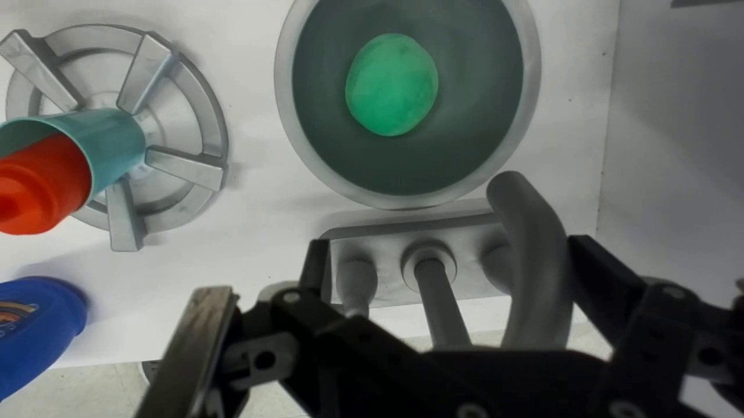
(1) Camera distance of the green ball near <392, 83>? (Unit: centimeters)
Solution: 29.0 centimeters
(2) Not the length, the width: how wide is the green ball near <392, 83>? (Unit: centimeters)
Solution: 6.5 centimeters
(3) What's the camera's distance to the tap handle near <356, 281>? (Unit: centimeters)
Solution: 29.3 centimeters
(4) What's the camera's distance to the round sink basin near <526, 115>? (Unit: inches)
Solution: 10.8 inches
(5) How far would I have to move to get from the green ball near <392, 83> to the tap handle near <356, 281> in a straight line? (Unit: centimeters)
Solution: 13.8 centimeters
